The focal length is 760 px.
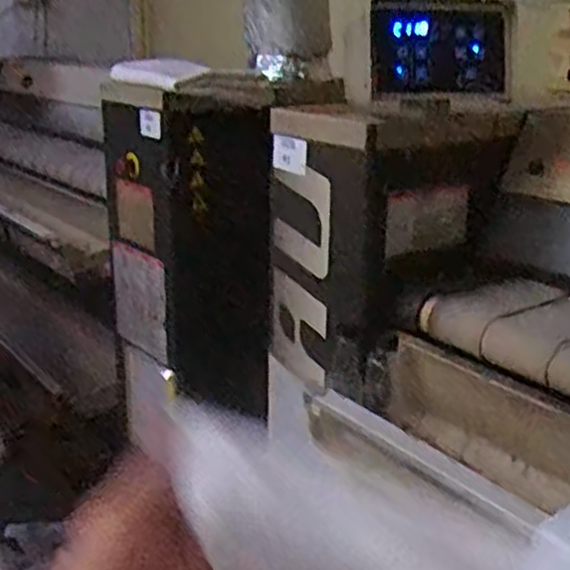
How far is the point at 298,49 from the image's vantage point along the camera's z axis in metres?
1.912

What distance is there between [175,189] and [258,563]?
902 mm

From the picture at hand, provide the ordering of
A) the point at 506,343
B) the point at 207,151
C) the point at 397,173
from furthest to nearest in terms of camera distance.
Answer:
the point at 207,151
the point at 397,173
the point at 506,343

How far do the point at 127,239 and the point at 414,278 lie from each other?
82.1 centimetres

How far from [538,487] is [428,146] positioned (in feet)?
1.662

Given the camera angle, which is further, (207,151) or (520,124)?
(207,151)

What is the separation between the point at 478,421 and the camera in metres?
1.085

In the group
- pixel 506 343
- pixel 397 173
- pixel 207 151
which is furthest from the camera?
pixel 207 151

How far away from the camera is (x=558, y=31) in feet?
6.987

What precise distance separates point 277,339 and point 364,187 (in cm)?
31.4

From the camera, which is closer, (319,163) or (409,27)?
(409,27)

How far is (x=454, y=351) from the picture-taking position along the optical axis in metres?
1.112

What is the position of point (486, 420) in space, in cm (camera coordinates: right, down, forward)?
(28.5, 19.1, 107.7)

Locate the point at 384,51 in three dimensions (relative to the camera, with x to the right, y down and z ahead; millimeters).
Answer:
(141, -332, 1081)

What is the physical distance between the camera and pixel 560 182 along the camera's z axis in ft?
3.780

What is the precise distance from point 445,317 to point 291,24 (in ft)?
3.535

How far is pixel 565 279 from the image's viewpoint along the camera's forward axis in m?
1.110

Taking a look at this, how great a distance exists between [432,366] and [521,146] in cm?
40.9

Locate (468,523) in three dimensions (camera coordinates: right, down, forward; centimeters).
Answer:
(26.6, 34.7, 110.8)

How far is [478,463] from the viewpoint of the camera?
1082mm

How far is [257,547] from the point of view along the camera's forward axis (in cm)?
122.9

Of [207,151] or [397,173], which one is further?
[207,151]

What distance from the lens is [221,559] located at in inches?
48.43
